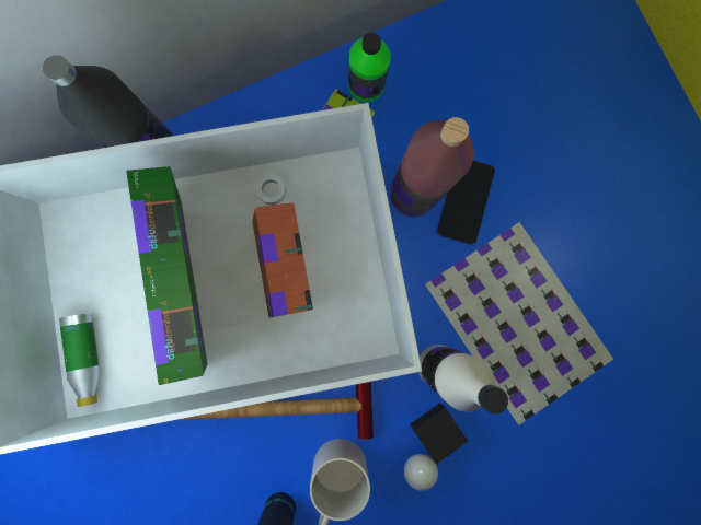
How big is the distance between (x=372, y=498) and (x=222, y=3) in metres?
0.891

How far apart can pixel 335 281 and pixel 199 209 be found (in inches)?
10.92

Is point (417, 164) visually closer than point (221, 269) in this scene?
Yes

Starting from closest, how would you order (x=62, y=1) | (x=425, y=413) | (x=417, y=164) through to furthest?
(x=417, y=164)
(x=62, y=1)
(x=425, y=413)

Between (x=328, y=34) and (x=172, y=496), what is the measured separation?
97.0 centimetres

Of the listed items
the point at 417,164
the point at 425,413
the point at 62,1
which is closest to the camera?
the point at 417,164

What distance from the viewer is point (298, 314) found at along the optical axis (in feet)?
2.713

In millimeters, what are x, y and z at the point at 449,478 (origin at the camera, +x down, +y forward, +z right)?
(376, 811, 172)

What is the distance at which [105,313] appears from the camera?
0.818 meters

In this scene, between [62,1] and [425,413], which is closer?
[62,1]

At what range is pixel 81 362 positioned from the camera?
0.765 meters

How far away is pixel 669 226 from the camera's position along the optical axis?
862 mm

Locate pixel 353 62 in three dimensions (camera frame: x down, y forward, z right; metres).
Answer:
(-0.329, 0.767, 0.005)

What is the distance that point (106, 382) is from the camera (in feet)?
2.650

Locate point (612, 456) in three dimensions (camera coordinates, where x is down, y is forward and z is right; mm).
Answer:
(343, 821, 462)

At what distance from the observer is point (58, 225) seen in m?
0.830

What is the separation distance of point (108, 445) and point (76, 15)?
69.0cm

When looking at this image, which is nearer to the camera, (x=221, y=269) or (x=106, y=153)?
(x=106, y=153)

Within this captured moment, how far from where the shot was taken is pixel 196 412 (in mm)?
645

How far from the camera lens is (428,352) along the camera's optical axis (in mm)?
785

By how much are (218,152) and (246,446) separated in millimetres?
502

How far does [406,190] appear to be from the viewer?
0.717 meters

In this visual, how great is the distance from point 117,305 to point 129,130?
32.3 cm
